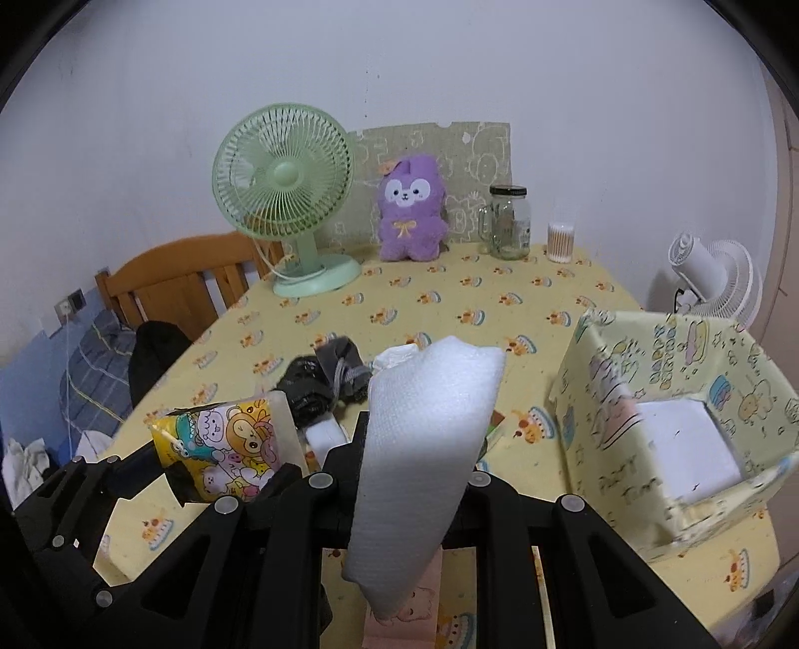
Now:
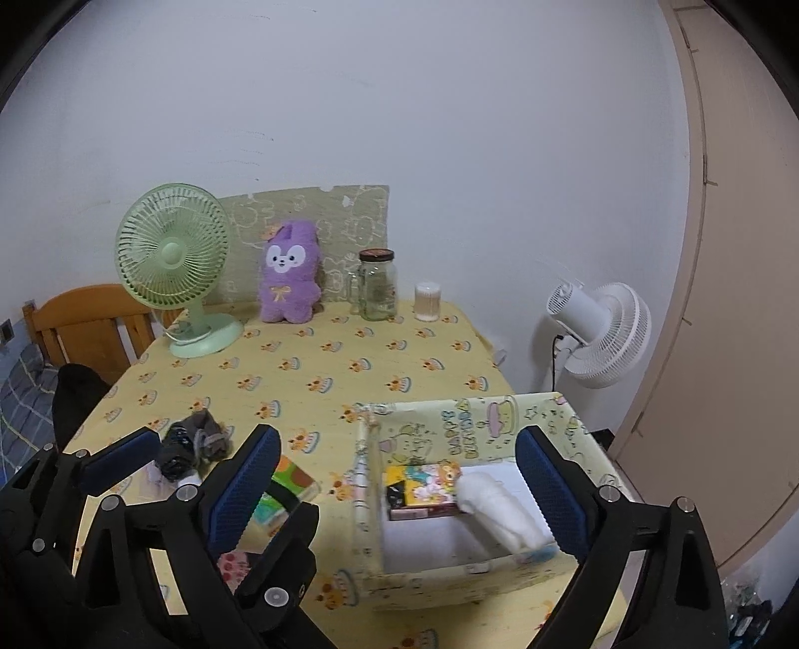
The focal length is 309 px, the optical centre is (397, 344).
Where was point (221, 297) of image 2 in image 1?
[329, 240]
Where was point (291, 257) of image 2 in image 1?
[415, 191]
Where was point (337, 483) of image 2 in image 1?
[523, 423]
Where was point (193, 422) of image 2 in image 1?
[333, 349]
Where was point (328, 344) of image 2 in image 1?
[467, 279]
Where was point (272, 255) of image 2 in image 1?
[393, 189]
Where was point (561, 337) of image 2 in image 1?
[681, 292]
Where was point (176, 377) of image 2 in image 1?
[286, 315]
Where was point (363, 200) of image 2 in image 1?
[484, 137]
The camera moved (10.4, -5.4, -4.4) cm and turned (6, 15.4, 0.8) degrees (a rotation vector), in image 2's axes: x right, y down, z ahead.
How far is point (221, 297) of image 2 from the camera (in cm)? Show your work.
In image 1: (329, 240)
Lens distortion: too large to triangulate
Depth by eye: about 70.2 cm
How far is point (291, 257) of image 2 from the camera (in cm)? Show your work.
In image 1: (415, 191)
Lens distortion: too large to triangulate
Depth by eye: about 60.2 cm
